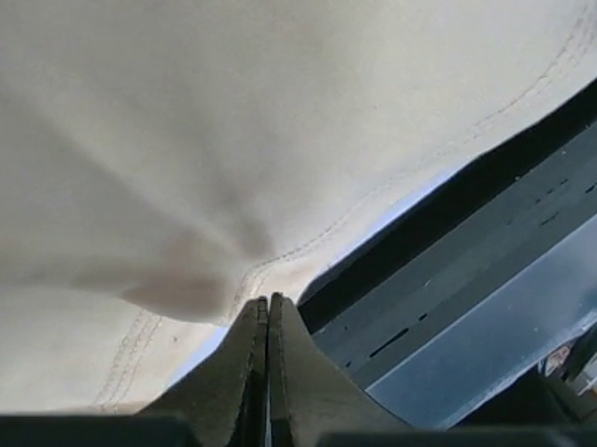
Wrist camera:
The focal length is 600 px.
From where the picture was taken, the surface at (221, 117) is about 12 centimeters away.
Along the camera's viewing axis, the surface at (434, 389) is 46 centimeters out.
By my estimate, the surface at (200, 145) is 12 centimeters from the camera.
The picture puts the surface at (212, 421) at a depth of 7 centimeters.
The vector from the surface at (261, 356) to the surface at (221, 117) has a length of 5 centimeters.
